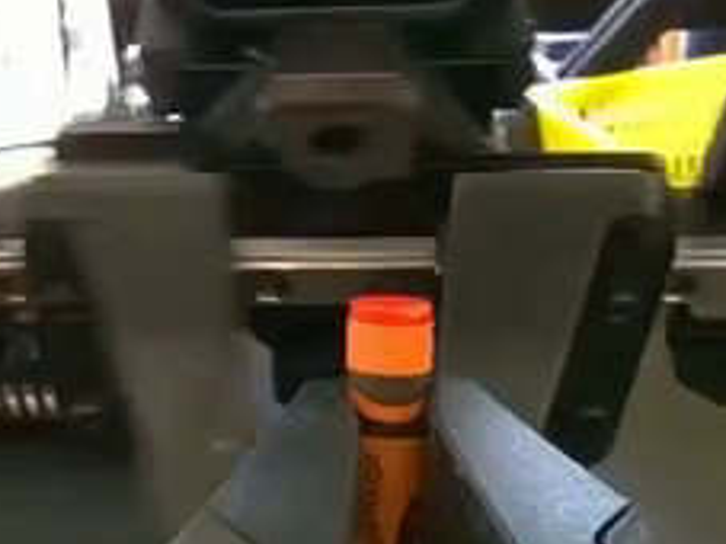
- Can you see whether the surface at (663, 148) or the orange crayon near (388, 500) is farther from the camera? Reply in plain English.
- From the camera's viewpoint, the farther of the surface at (663, 148) and the orange crayon near (388, 500) is the surface at (663, 148).
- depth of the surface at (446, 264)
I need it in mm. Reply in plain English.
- The distance between the camera and the surface at (446, 264) comes out to 141 mm.
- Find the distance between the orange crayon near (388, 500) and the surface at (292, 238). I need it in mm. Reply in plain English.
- The vector from the orange crayon near (388, 500) to the surface at (292, 238) has a length of 66 mm.
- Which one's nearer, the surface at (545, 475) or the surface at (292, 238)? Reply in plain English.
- Between the surface at (292, 238) and the surface at (545, 475), the nearer to the camera turns out to be the surface at (545, 475).
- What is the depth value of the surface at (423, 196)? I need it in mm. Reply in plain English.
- The surface at (423, 196) is at a depth of 148 mm.
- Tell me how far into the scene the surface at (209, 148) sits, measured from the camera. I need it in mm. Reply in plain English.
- The distance between the camera and the surface at (209, 148) comes out to 143 mm.
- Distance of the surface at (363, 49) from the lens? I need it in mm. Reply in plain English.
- Looking through the camera, the surface at (363, 49) is about 142 mm away.
